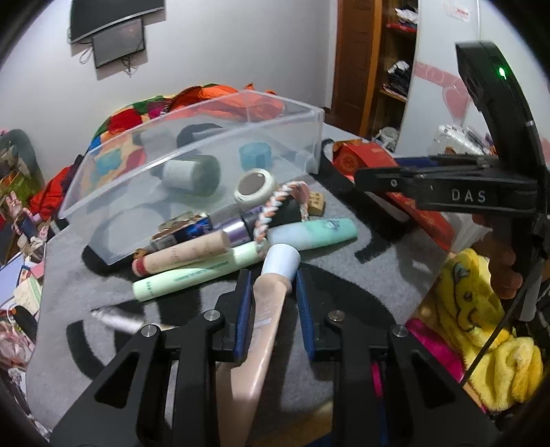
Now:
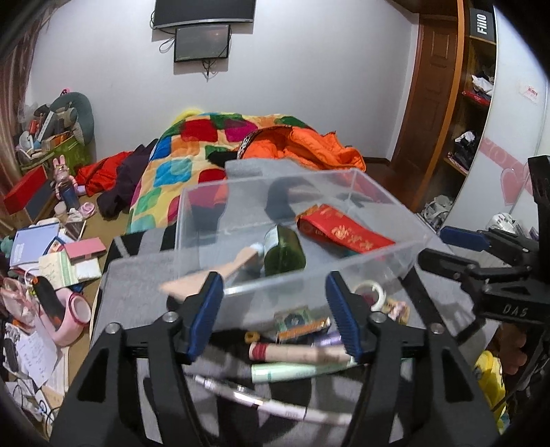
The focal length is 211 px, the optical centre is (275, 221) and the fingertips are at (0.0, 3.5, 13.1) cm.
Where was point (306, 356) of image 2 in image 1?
[175, 251]
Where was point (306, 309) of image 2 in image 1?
[188, 214]
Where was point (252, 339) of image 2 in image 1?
[138, 256]
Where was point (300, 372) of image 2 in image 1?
[180, 276]
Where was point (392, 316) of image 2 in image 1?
[279, 192]
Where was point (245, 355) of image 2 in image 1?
[133, 273]
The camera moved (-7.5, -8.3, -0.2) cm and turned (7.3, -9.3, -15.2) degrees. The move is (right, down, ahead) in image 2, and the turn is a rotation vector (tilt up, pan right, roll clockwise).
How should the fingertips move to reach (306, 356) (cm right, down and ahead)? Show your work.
Same point in image 1: (175, 251)
Lens distortion: too large to triangulate
Estimated depth ≈ 14.0 cm
Right of the camera ≈ 2.4 cm
Down from the camera ≈ 10.5 cm
From the fingertips = (right, down, depth) - fingertips = (2.4, 10.5, 14.0) - (0.0, 3.5, 13.1) = (2.4, 7.0, 0.9) cm
Between the fingers? no
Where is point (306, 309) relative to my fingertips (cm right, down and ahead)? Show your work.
Same point in image 1: (188, 214)
Lens distortion: too large to triangulate
Estimated depth ≈ 19.0 cm
Right of the camera ≈ 3.0 cm
Down from the camera ≈ 8.5 cm
From the fingertips = (right, down, depth) - fingertips = (3.0, 8.5, 19.0) - (0.0, 3.5, 13.1) = (3.0, 5.0, 5.9) cm
Between the fingers? no
